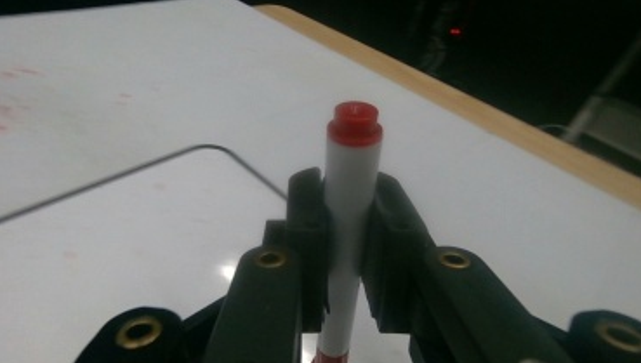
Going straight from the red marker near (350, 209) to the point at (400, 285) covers 0.020 metres.
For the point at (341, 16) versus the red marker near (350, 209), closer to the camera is the red marker near (350, 209).
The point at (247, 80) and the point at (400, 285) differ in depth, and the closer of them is the point at (400, 285).
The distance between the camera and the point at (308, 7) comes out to 1.255 metres.
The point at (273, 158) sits 0.259 metres from the camera.
